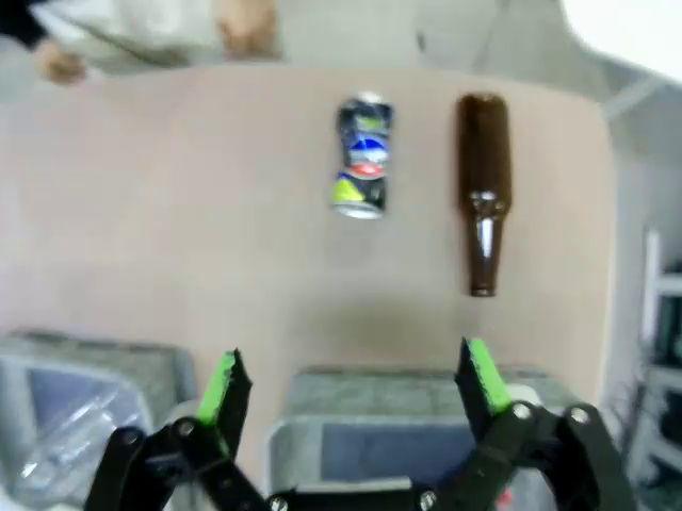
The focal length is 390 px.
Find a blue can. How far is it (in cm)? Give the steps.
Location: (362, 159)
Endpoints: (341, 153), (389, 157)
Apparent size = √((389 − 341)² + (157 − 153)²) = 48 px
Physical size ≈ 4.3 cm
Depth = focal length × physical size ÷ apparent size = 390 × 4.3 ÷ 48 = 34.9 cm
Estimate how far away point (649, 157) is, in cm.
118.5
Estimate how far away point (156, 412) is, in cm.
28.6
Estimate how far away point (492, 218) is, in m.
0.329
